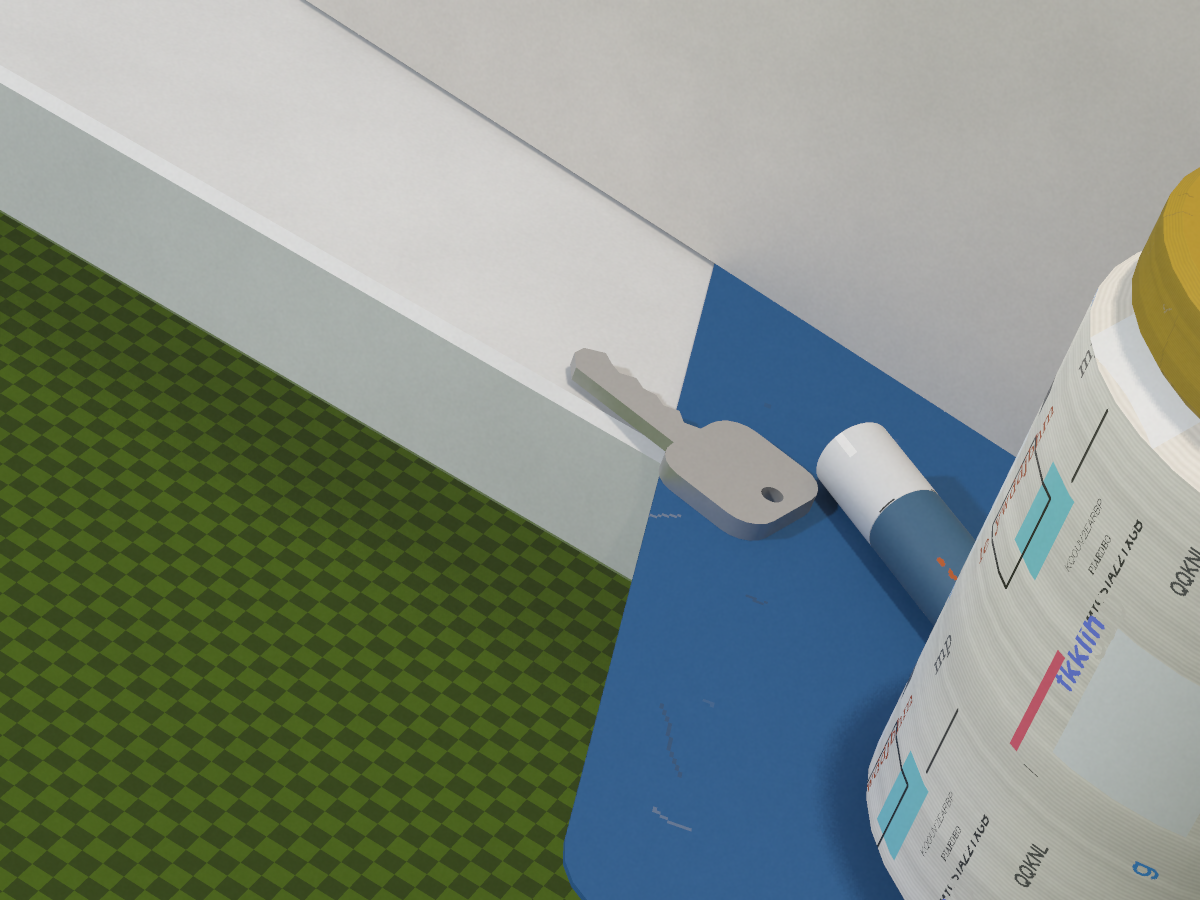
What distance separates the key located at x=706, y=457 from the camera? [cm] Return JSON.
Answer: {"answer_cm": 57.9}
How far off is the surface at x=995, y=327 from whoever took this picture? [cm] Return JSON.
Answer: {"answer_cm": 60.7}
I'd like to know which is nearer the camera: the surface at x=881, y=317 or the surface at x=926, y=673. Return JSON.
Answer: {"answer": "surface at x=926, y=673"}
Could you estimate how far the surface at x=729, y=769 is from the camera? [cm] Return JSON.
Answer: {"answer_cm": 52.3}
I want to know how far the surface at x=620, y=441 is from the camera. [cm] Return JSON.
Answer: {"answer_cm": 58.7}
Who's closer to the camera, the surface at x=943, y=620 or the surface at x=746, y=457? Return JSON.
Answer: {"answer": "surface at x=943, y=620"}
